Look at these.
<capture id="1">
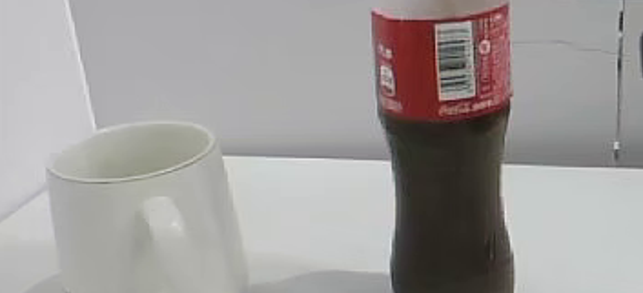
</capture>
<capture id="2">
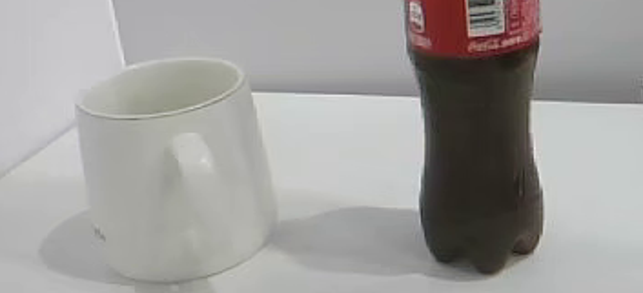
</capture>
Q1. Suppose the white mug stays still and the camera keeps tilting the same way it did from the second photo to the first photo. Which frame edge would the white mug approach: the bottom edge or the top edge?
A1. The bottom edge

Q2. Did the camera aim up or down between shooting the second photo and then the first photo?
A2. Up

